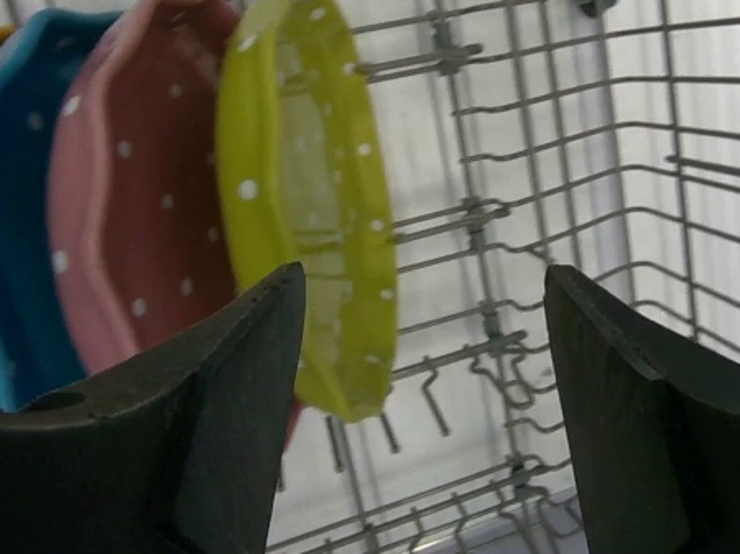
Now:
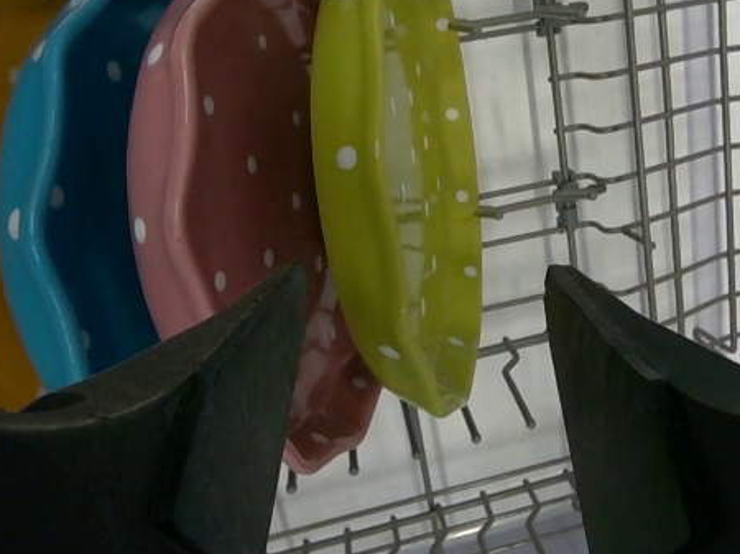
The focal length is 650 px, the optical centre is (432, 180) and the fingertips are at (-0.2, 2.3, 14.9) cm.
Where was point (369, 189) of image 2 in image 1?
[265, 217]
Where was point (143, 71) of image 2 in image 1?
[61, 121]
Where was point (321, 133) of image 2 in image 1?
[226, 171]
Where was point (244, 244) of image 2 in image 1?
[162, 273]
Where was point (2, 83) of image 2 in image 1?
out of view
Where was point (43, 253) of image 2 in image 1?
out of view
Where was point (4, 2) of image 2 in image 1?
out of view
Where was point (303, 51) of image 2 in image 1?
[214, 98]
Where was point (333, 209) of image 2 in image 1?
[239, 240]
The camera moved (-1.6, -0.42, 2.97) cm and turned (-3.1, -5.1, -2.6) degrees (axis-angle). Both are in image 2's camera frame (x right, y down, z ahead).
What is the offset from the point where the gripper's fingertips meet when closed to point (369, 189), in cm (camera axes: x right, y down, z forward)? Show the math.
Match in image 1: (265, 217)
Lens distortion: small
With the camera's turn undone = (265, 217) rotated by (3.1, 5.1, 2.6) degrees = (325, 175)
Shift in x = 325 − 369 = -44 px
Pixels from centre = 325 − 432 = -107 px
Depth = (focal length × move right − pixels from centre × move ahead) / shift = (650 × (-1.6) − (-107) × 2.97) / (-44) = (-1040 − (-317.79)) / (-44) = -722.21 / (-44) = 16.4 cm
Right of the camera = (x − centre x) × depth / focal length = (369 − 432) × 16.4 / 650 = -1.6 cm
Down from the camera = (y − centre y) × depth / focal length = (189 − 180) × 16.4 / 650 = 0.2 cm
Offset = (right, down, depth) − fingertips = (-1.6, 0.2, 16.4) − (-0.2, 2.3, 14.9) = (-1.4, -2.1, 1.5) cm
If I closed now, would that point be between the fingertips? no
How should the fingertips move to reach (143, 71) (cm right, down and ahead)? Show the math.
Match in image 1: (61, 121)
Lens distortion: small
With the camera's turn undone = (61, 121) rotated by (3.1, 5.1, 2.6) degrees = (136, 74)
Shift in x = 136 − 143 = -7 px, too small to triangulate
Estimated depth ≈ 17.0 cm
Right of the camera = (x − centre x) × depth / focal length = (143 − 432) × 17.0 / 650 = -7.6 cm
Down from the camera = (y − centre y) × depth / focal length = (71 − 180) × 17.0 / 650 = -2.9 cm
Offset = (right, down, depth) − fingertips = (-7.6, -2.9, 17.0) − (-0.2, 2.3, 14.9) = (-7.4, -5.2, 2.1) cm
If I closed now, would that point be between the fingertips? no
